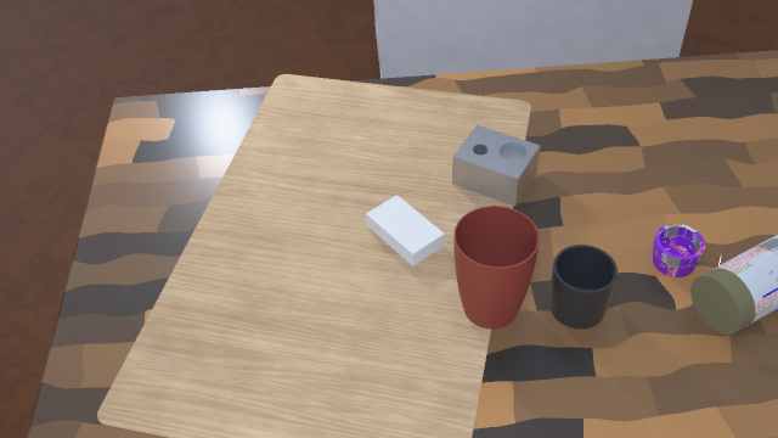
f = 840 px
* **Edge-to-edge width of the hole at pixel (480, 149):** 0.6 inches
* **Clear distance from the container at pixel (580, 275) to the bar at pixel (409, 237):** 3.9 inches
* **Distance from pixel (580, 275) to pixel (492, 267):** 4.4 inches
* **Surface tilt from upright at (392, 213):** 90 degrees
